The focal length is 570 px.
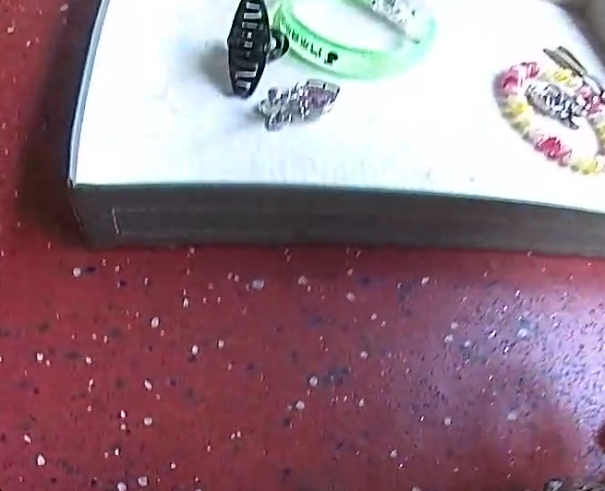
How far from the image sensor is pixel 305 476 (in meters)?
0.158

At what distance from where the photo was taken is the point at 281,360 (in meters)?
0.177

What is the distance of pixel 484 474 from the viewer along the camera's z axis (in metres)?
0.166

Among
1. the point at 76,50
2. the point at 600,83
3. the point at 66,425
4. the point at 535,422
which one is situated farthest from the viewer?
the point at 600,83

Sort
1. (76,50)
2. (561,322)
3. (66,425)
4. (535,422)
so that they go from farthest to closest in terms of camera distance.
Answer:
(76,50), (561,322), (535,422), (66,425)

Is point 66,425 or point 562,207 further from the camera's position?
point 562,207

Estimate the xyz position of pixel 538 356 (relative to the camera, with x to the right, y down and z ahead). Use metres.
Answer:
(0.086, 0.038, 0.193)

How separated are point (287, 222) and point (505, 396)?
94mm

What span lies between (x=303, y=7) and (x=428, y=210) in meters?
0.145

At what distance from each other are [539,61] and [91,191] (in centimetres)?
24.2

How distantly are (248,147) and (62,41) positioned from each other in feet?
0.384

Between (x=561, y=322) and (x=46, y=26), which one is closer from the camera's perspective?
(x=561, y=322)

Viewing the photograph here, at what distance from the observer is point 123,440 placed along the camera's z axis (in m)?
0.156

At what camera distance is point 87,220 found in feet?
0.564

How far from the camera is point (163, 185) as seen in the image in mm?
161

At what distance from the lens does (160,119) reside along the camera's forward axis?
0.219 m

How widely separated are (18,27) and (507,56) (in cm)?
24.8

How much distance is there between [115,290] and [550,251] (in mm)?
163

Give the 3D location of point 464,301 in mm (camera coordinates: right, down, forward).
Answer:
(58, 19, 199)

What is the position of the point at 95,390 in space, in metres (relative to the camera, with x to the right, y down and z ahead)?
(-0.064, 0.042, 0.163)

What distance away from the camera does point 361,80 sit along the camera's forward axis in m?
0.246

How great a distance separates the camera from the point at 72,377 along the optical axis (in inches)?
6.47

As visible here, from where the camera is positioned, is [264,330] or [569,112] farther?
[569,112]
